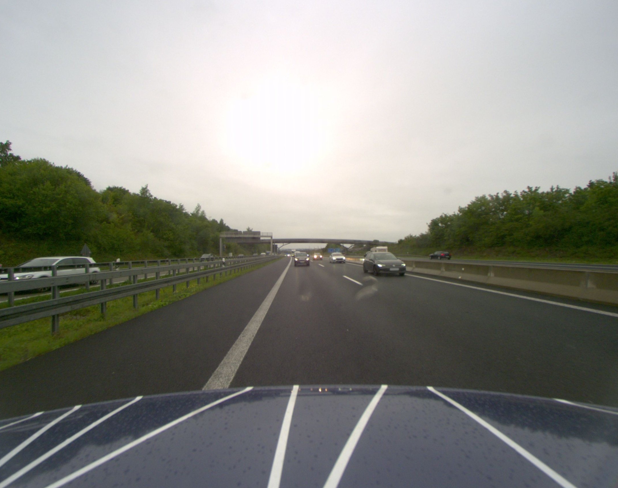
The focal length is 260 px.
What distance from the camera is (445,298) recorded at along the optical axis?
29.0 ft

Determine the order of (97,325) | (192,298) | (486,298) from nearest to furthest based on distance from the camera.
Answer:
(97,325) → (486,298) → (192,298)

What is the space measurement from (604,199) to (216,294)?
43309 mm

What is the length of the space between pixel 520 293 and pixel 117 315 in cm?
1308

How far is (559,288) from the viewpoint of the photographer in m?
8.19

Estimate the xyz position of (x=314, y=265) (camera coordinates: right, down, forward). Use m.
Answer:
(0.47, 2.63, 31.11)

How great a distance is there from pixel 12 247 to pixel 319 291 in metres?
33.4

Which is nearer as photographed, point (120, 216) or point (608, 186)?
point (608, 186)

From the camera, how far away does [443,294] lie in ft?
31.3

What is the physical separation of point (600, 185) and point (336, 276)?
3658 cm

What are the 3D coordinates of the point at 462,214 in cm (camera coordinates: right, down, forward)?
(2807, -527, 5017)

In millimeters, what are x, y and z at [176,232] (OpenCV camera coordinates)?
(-28260, -2236, 53815)

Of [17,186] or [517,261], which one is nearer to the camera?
[17,186]

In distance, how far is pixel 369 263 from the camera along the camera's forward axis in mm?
17591

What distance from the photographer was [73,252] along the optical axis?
2984 centimetres

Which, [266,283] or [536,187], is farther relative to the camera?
[536,187]

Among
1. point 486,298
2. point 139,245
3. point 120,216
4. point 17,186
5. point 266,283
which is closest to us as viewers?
point 486,298

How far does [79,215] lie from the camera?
2931 centimetres

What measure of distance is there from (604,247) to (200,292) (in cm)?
3906

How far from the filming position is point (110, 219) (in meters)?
43.7

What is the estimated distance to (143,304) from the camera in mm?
9365

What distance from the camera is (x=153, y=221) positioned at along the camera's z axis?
5358 centimetres

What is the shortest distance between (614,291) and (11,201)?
43238 millimetres
